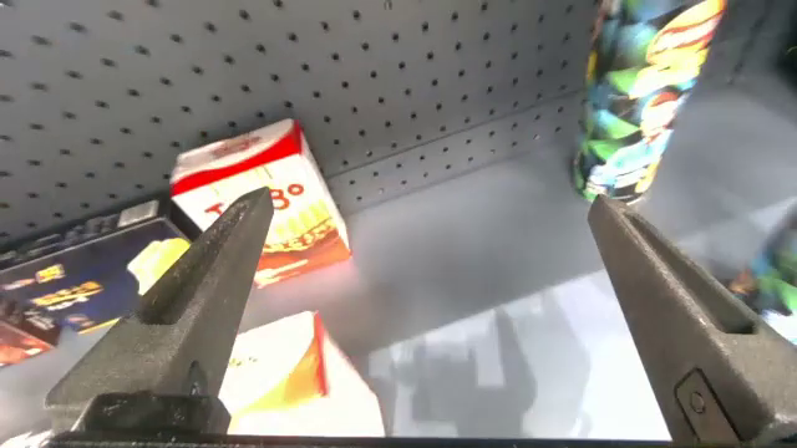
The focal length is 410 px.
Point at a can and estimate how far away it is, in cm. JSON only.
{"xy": [654, 32], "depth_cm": 25.5}
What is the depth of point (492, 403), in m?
0.291
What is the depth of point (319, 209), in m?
0.347
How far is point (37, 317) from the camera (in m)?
0.387
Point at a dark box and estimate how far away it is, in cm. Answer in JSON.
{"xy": [79, 273], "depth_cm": 34.5}
